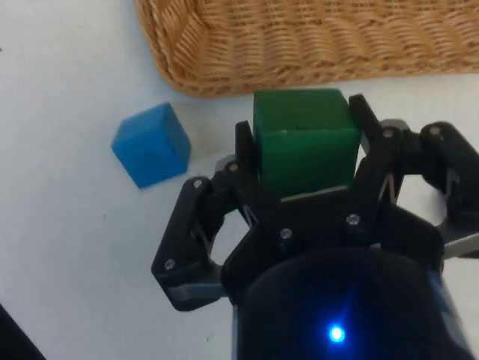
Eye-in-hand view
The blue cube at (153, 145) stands 5.1 cm high.
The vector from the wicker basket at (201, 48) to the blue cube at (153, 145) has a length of 8.9 cm.
